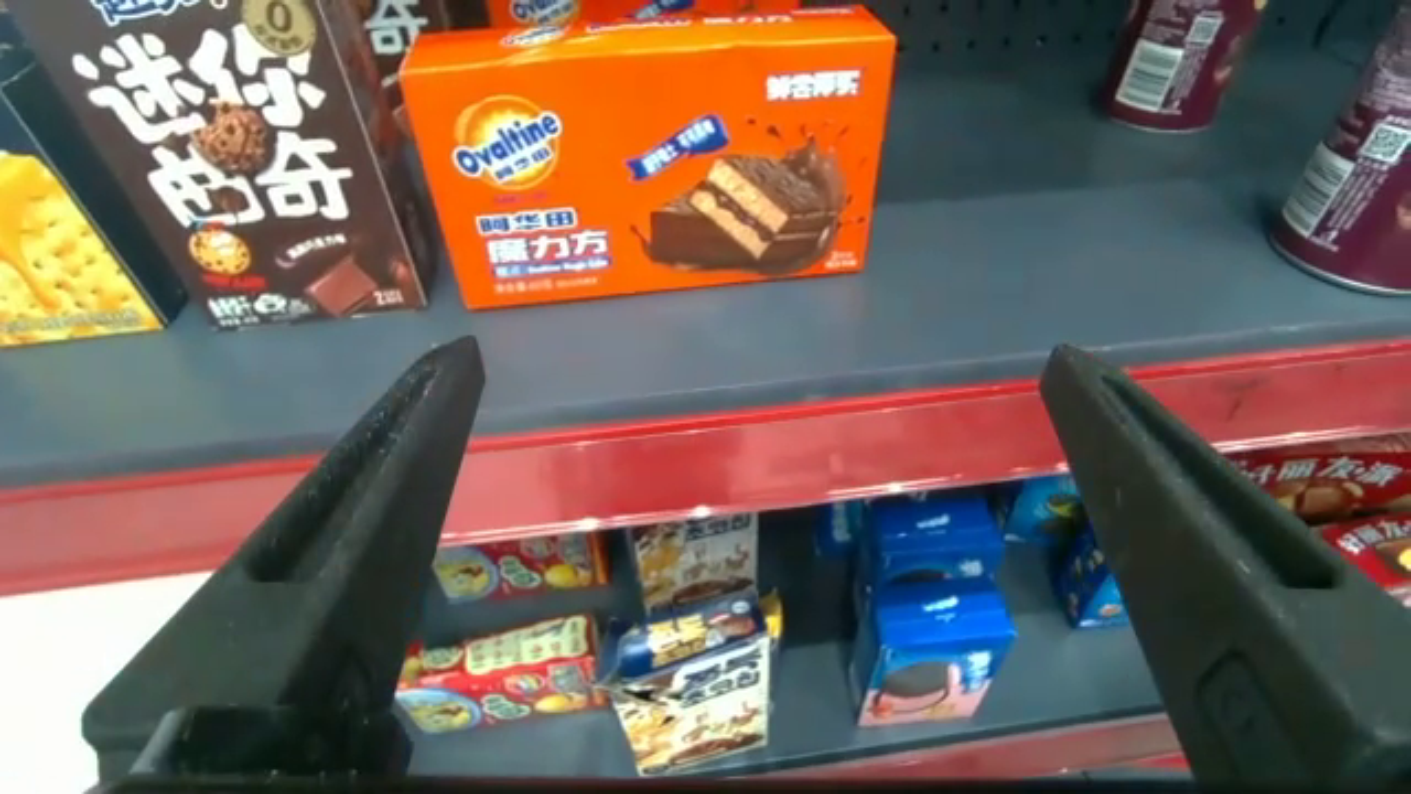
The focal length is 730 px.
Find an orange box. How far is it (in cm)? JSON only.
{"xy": [653, 151], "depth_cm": 27.4}
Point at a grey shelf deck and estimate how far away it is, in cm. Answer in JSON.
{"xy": [1070, 232], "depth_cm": 35.6}
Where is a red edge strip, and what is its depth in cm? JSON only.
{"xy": [605, 475], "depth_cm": 27.4}
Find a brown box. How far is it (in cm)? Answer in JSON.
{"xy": [223, 91], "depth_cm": 24.0}
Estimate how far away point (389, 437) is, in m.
0.100
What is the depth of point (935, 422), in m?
0.285
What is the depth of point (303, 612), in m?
0.075
